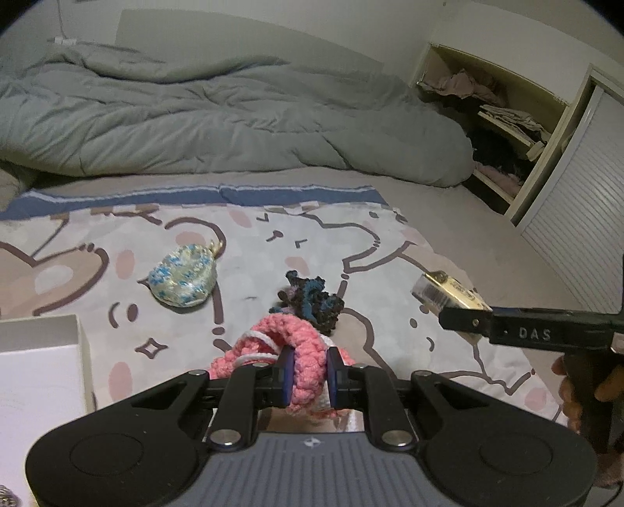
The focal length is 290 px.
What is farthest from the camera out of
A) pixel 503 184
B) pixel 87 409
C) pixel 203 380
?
pixel 503 184

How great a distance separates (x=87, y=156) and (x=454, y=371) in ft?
2.475

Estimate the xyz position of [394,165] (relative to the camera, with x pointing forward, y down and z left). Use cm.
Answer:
(84.1, -37.9, -26.2)

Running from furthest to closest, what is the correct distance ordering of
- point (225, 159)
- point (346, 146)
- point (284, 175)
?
point (346, 146) → point (284, 175) → point (225, 159)

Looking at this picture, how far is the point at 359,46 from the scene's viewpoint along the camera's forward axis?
94.9cm

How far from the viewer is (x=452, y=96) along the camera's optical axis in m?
1.021

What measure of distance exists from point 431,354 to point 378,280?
147mm

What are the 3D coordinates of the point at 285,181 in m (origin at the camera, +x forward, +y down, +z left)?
(0.638, -0.237, 0.060)

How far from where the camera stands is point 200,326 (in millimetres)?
310

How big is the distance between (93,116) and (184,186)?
27.3cm

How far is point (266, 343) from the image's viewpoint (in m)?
0.151

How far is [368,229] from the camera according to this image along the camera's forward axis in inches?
22.27

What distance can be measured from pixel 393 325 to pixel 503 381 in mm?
217

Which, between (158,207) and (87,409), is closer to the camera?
(87,409)

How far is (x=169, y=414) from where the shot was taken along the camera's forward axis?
0.214 ft

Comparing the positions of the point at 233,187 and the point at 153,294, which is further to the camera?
the point at 233,187

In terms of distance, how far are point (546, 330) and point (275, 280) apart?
331 millimetres

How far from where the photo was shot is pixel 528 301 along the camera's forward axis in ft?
1.999

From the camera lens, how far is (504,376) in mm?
387

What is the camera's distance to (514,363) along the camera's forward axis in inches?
16.02

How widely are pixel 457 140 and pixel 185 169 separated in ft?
3.280

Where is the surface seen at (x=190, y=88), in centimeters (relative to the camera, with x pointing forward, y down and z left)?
(63.9, -56.0, 34.5)

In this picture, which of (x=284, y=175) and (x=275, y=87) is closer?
(x=284, y=175)
